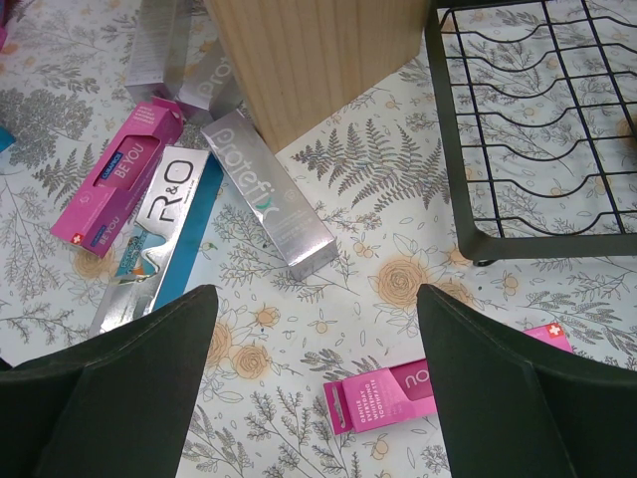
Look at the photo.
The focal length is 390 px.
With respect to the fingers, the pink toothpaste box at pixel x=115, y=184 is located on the left.
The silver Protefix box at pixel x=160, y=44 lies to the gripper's left.
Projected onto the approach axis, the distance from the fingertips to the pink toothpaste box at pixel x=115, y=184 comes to 19.9 cm.
